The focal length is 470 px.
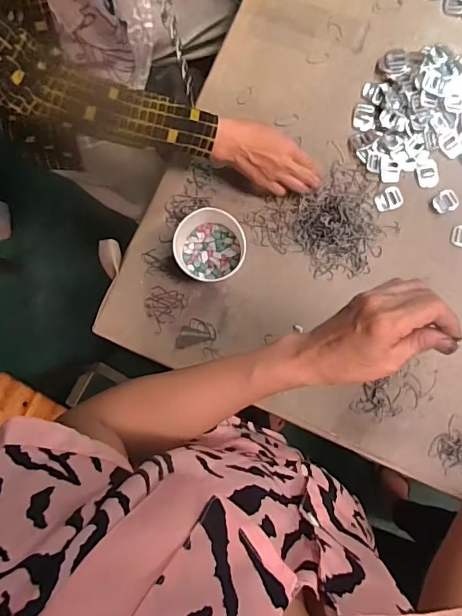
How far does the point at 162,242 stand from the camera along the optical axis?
682 mm

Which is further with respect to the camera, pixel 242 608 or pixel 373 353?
pixel 373 353

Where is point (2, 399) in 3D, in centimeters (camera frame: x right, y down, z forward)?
(-41.2, 16.6, 85.3)

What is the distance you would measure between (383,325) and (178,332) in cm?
37.3

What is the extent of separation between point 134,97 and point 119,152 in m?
0.302

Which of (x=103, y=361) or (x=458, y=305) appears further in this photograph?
(x=103, y=361)

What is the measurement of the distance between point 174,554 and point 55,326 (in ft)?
4.835

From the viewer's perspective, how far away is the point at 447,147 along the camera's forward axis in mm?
682

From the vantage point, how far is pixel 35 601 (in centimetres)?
16.9

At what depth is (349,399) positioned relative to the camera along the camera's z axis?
0.663m

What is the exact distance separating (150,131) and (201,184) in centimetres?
12.6

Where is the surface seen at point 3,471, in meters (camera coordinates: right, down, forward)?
(-0.121, 0.087, 0.252)

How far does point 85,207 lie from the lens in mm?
1540

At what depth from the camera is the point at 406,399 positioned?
664mm

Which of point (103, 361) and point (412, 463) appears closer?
point (412, 463)

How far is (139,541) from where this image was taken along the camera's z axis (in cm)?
22.2

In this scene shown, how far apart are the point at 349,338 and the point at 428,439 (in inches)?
14.81

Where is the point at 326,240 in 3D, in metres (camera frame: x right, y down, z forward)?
(0.135, -0.095, 0.670)

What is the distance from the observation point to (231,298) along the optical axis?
26.70 inches

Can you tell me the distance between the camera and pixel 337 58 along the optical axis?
691mm

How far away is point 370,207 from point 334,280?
11.9cm

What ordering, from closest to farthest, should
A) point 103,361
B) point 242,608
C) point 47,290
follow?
point 242,608, point 103,361, point 47,290

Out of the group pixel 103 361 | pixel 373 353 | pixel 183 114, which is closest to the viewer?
pixel 373 353
